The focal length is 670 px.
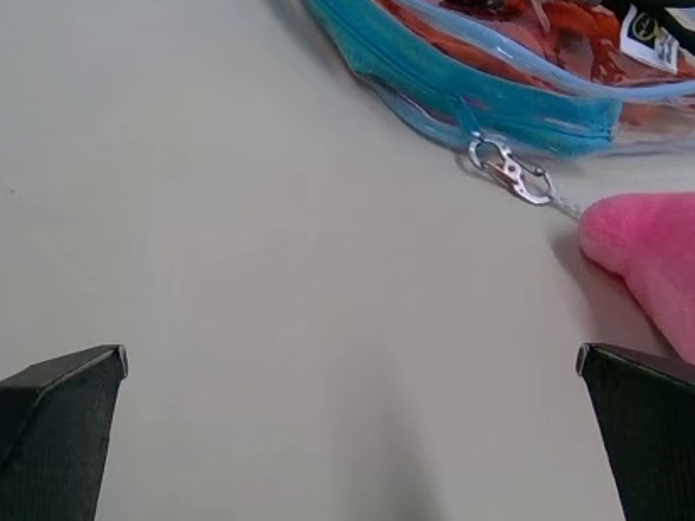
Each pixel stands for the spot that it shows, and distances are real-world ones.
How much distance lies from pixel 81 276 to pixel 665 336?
160 mm

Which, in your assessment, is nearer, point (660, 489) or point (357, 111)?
point (660, 489)

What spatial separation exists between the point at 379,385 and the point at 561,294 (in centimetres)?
7.3

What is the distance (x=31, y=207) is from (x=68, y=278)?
0.095 feet

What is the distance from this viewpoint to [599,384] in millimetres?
98

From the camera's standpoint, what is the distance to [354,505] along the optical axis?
5.33 inches

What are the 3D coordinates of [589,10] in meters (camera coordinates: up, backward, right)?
(0.102, -0.288, 0.099)

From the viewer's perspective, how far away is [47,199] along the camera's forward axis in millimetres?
183

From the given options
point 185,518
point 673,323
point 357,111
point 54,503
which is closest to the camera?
point 54,503

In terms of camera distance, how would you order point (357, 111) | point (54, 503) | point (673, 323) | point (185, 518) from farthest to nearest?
point (357, 111), point (673, 323), point (185, 518), point (54, 503)

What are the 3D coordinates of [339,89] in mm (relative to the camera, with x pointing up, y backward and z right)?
(66, -264, -4)

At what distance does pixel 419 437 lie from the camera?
0.498 feet

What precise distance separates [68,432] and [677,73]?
289 mm

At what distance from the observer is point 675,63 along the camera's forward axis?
0.949ft

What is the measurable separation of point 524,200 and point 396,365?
0.322ft

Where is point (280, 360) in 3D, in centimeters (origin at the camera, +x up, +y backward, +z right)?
(-2.4, -16.0, -1.6)

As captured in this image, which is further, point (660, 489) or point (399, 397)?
point (399, 397)

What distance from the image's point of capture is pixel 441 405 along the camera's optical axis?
16.0cm

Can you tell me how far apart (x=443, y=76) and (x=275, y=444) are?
149 mm

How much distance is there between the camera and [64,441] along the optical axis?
75mm

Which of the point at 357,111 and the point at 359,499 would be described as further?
the point at 357,111

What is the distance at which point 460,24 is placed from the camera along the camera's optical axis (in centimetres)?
24.3

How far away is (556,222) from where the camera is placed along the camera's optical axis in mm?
233
